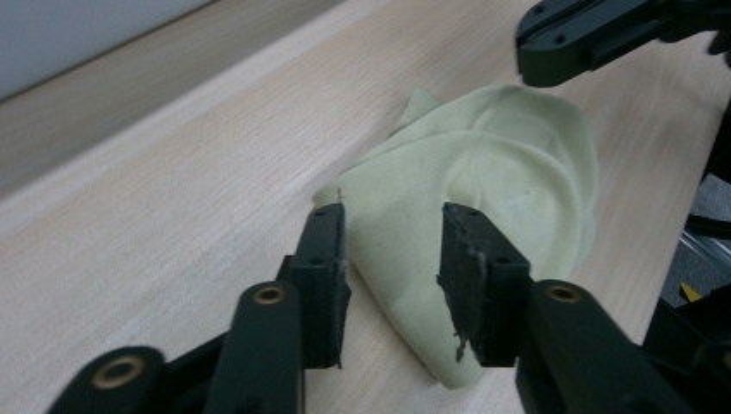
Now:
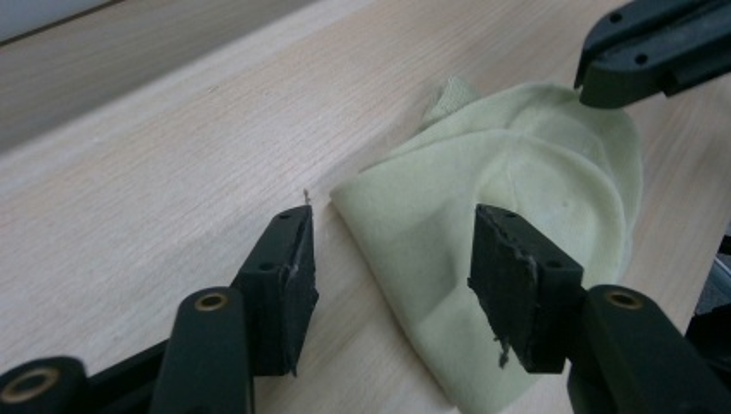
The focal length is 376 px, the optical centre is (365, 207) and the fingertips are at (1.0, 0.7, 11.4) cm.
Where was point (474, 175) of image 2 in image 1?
[441, 172]
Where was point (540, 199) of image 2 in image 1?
[503, 189]
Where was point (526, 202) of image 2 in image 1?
[490, 193]
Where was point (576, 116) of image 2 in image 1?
[533, 113]
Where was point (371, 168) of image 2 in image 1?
[346, 172]
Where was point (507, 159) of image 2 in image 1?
[471, 156]
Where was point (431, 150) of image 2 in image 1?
[398, 152]
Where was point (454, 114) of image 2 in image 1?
[419, 120]
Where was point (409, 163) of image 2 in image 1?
[379, 164]
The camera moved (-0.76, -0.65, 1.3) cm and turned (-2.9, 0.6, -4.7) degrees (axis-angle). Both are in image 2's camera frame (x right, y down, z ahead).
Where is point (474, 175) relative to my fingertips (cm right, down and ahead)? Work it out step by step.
In image 1: (441, 172)
Lens distortion: small
With the camera's turn undone = (441, 172) rotated by (2.9, -0.6, 4.7) degrees = (441, 159)
Shift in x = 441 - 474 = -33 px
Pixels from centre = 441 - 365 = 76 px
Depth = (focal length × move right - pixels from centre × move ahead) / shift = (376 × (-0.76) - 76 × 1.3) / (-33) = (-285.76 - 98.8) / (-33) = -384.56 / (-33) = 11.7 cm
Right of the camera = (x - centre x) × depth / focal length = (474 - 365) × 11.7 / 376 = 3.4 cm
Down from the camera = (y - centre y) × depth / focal length = (175 - 207) × 11.7 / 376 = -1.0 cm
From the fingertips = (right, down, depth) - fingertips = (3.4, -1.0, 11.7) - (1.0, 0.7, 11.4) = (2.4, -1.7, 0.3) cm
Between the fingers? maybe
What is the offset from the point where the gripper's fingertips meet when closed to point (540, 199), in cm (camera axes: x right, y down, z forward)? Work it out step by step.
In image 1: (503, 189)
Lens distortion: small
With the camera's turn undone = (503, 189) rotated by (2.9, -0.6, 4.7) degrees = (501, 181)
Shift in x = 501 - 540 = -39 px
Pixels from centre = 501 - 365 = 136 px
Depth = (focal length × move right - pixels from centre × move ahead) / shift = (376 × (-0.76) - 136 × 1.3) / (-39) = (-285.76 - 176.8) / (-39) = -462.56 / (-39) = 11.9 cm
Right of the camera = (x - centre x) × depth / focal length = (540 - 365) × 11.9 / 376 = 5.5 cm
Down from the camera = (y - centre y) × depth / focal length = (199 - 207) × 11.9 / 376 = -0.3 cm
From the fingertips = (right, down, depth) - fingertips = (5.5, -0.3, 11.9) - (1.0, 0.7, 11.4) = (4.5, -1.0, 0.5) cm
Between the fingers? maybe
